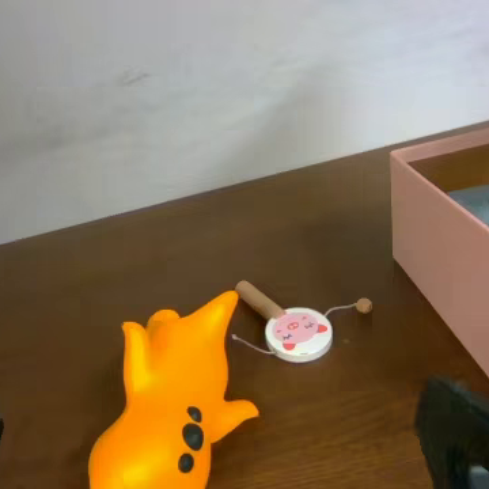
Input: how far sideways is the orange animal at (x=151, y=450) from the tool tip
Give it in centimeters.
Output: left: 2.9
Input: Report the distance the orange animal at (x=151, y=450) lies ahead of the fingertips along the gripper's heading. Give it in centimeters. Just the number.
Output: 7.6
